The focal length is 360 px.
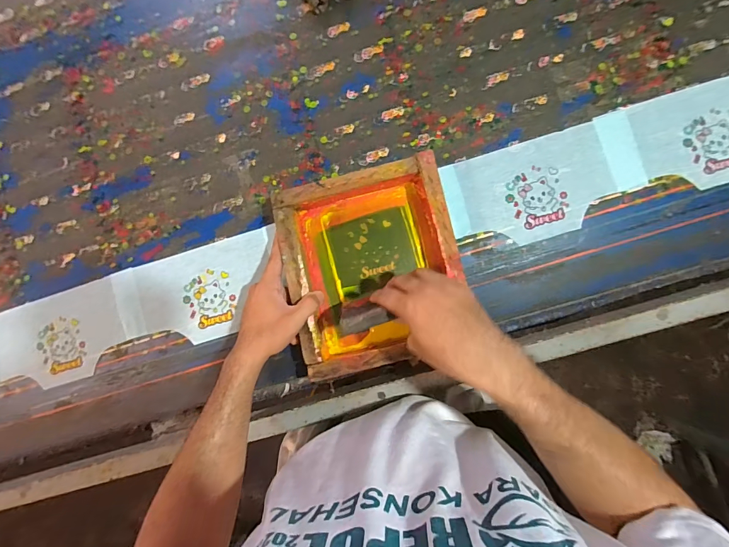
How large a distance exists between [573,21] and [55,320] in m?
0.87

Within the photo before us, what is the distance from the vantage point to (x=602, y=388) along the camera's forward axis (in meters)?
1.31

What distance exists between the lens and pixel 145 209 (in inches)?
21.67

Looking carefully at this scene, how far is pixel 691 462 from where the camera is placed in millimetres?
1266

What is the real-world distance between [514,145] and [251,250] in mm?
402

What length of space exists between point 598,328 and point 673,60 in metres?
0.37

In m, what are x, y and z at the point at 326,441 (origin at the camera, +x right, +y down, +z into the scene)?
(-0.047, 0.206, 0.441)

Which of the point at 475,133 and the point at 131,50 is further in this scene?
the point at 131,50

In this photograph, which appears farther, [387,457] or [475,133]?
[475,133]

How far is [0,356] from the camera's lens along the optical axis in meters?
0.56

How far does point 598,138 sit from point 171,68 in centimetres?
63.4

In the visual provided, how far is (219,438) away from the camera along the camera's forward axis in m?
0.41

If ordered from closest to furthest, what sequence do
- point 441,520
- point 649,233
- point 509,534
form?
point 509,534, point 441,520, point 649,233

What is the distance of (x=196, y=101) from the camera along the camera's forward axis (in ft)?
1.81

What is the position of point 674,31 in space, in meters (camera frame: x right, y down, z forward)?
(0.412, -0.322, 0.477)

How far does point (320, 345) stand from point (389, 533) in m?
0.24

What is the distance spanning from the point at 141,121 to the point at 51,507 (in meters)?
2.24

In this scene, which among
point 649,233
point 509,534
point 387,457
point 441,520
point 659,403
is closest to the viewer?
point 509,534

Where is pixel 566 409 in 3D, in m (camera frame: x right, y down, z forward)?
(0.185, 0.124, 0.328)

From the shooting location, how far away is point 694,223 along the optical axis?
47.2 centimetres

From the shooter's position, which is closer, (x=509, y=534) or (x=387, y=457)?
(x=509, y=534)

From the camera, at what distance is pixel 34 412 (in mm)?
552

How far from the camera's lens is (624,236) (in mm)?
481
